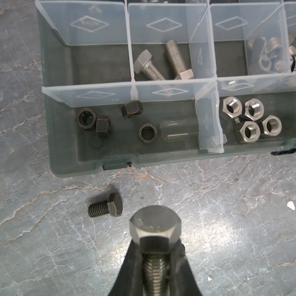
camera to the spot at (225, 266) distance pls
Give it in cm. About 19.6 cm
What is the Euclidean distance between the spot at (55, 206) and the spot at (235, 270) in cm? About 22.2 cm
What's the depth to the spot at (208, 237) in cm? About 19.5 cm
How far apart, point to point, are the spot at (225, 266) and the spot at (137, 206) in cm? About 12.7 cm
